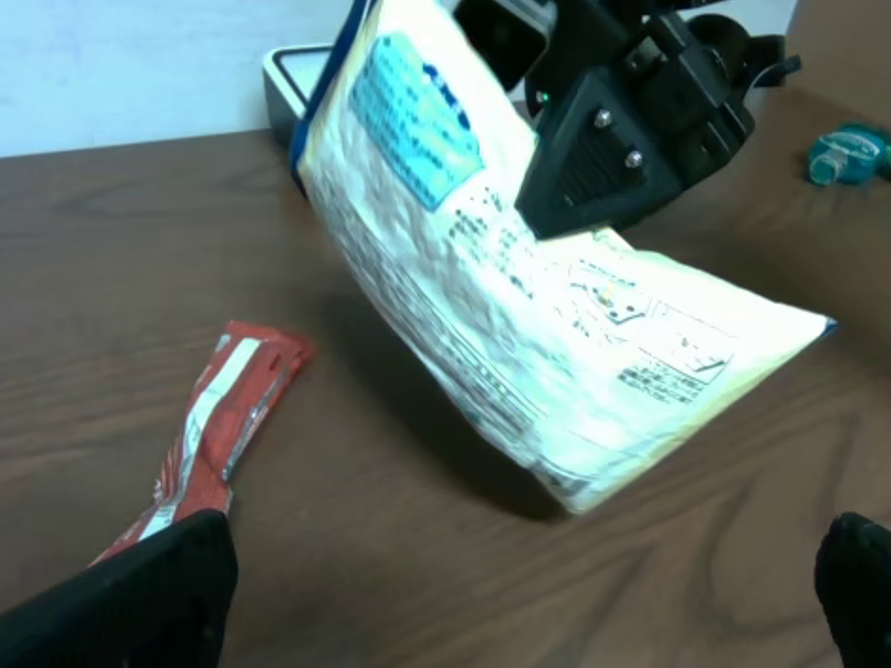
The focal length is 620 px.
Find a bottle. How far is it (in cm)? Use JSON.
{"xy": [846, 157], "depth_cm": 69.1}
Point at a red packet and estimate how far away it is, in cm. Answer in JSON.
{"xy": [259, 357], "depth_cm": 35.7}
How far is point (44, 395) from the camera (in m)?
0.320
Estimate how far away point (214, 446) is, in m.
0.308
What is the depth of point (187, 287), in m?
0.402
